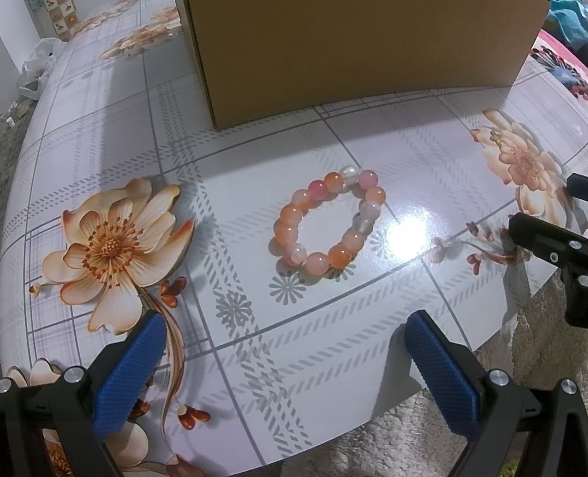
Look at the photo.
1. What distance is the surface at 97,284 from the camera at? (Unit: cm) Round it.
12cm or so.
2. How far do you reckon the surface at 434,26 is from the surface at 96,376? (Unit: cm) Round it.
Roughly 24cm.
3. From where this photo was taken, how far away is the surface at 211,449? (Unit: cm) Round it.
9cm from the camera.
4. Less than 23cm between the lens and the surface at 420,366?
yep
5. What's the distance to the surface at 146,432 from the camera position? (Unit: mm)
Roughly 90mm from the viewpoint.
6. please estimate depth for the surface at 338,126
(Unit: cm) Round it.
The surface at 338,126 sits about 16cm away.
